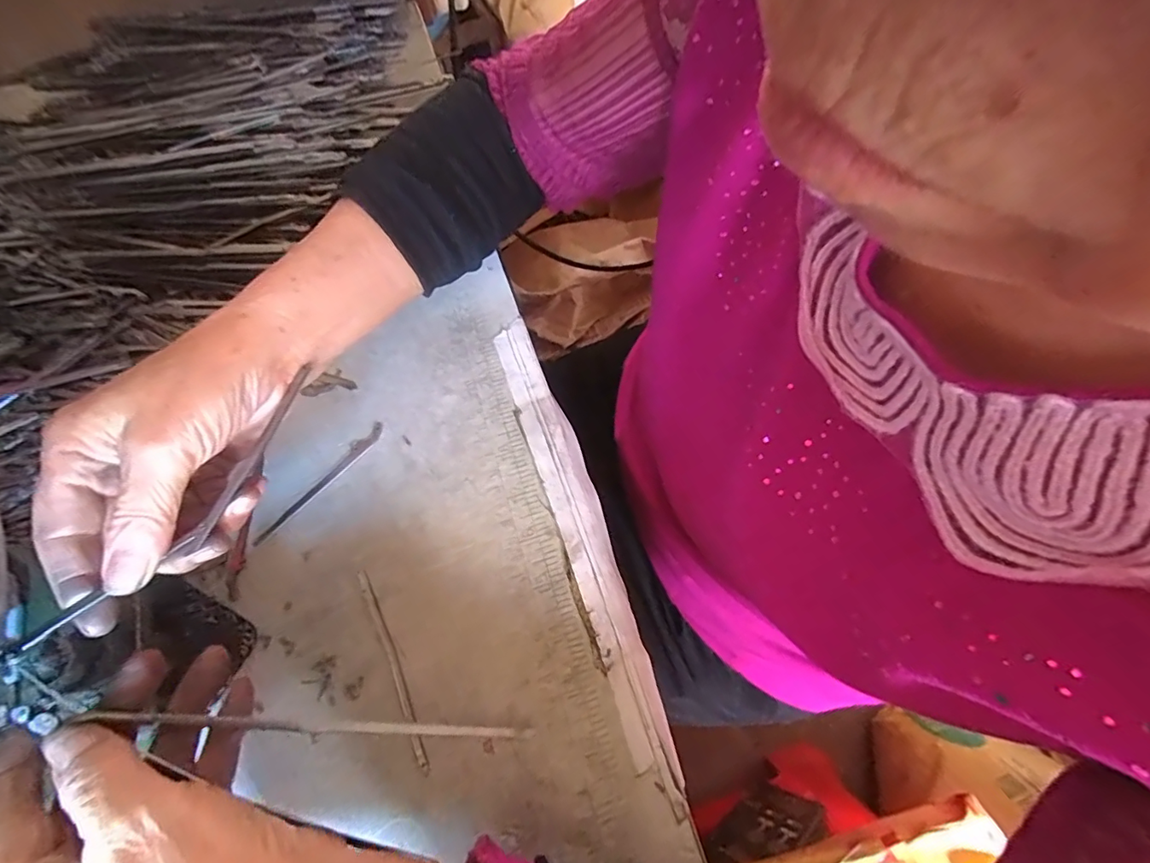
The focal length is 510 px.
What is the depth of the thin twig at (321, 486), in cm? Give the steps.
Edge pixels: (254, 545), (383, 425)
Real size ≈ 9.8 cm
Size in the image = √((383 − 254)² + (545 − 425)²) = 176 px
Distance from the camera = focal length × real size / size in the image = 510 × 9.8 / 176 = 28.4 cm
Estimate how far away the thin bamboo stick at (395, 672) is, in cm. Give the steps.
Edge pixels: (363, 570), (429, 774)
Real size ≈ 10.4 cm
Size in the image = √((429 − 363)² + (774 − 570)²) = 214 px
Distance from the camera = focal length × real size / size in the image = 510 × 10.4 / 214 = 24.8 cm
